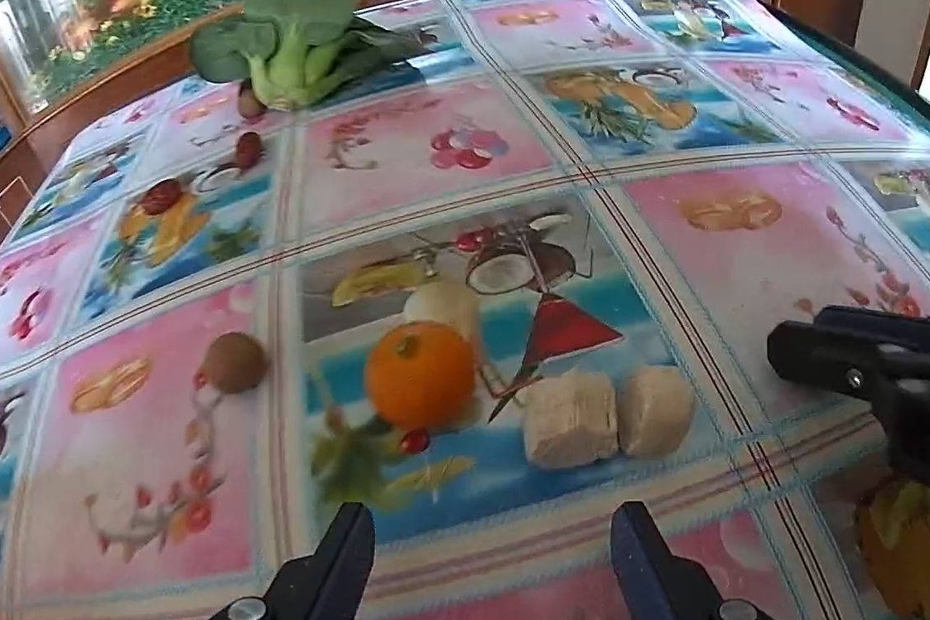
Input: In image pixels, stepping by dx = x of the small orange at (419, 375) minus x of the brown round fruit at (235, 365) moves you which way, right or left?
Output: right
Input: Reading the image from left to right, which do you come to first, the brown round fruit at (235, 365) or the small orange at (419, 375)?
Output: the brown round fruit
